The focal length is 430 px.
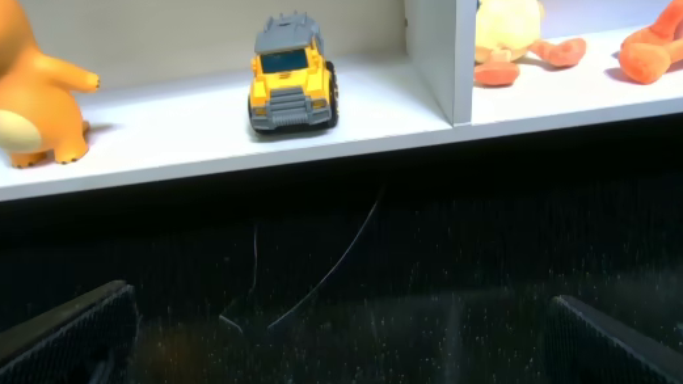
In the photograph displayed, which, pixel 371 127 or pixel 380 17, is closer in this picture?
pixel 371 127

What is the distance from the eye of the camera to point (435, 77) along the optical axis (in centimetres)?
32.0

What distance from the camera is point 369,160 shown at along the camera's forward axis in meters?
0.451

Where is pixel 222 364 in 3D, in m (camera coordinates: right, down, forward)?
(-0.075, 0.108, 0.263)

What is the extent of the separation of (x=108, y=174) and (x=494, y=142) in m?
0.362

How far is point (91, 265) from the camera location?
1.180 ft

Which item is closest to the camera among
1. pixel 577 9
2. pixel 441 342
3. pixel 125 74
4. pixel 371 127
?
pixel 441 342

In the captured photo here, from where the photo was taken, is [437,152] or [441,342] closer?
[441,342]

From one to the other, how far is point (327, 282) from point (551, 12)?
333 mm

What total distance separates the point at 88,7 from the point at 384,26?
30.2 centimetres

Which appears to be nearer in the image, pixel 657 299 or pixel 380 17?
pixel 657 299

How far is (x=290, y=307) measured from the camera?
29.7 centimetres

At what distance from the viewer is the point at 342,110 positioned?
13.21 inches

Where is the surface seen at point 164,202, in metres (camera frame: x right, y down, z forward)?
(-0.184, 0.011, 0.431)

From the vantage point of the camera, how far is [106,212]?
42.7 centimetres

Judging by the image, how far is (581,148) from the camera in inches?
16.70

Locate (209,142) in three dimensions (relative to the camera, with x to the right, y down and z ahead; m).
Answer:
(-0.101, -0.038, 0.319)

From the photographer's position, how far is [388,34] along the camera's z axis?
1.448ft

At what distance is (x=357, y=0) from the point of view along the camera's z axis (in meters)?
0.421

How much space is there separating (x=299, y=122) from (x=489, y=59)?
165mm

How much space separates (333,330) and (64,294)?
22.7 centimetres

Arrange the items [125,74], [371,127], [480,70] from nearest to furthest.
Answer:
[371,127] < [480,70] < [125,74]

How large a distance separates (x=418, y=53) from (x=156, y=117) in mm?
240
